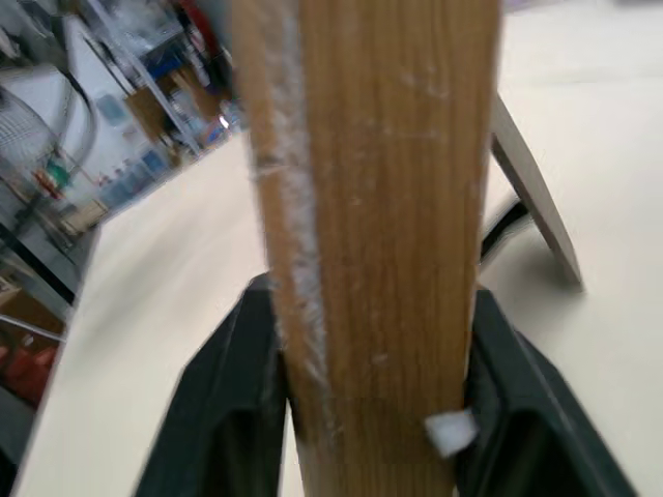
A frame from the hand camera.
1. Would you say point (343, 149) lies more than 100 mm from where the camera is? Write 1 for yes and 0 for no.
0
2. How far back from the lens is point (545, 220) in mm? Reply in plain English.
The z-distance from the camera to point (545, 220) is 119 mm.
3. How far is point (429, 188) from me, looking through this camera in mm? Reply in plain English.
The estimated depth of point (429, 188) from the camera is 55 mm.
